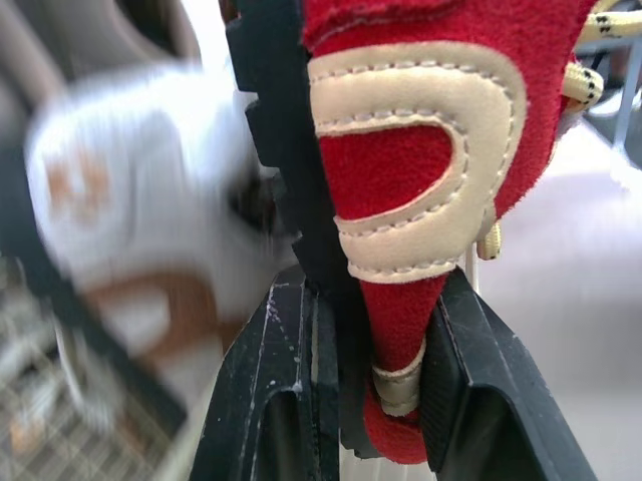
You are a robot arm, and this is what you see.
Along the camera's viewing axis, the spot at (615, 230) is 30 centimeters out.
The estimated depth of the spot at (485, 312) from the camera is 7 centimeters.
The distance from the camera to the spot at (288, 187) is 7 centimeters.
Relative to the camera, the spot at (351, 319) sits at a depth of 7 centimeters.
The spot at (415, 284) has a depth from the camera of 6 centimeters.
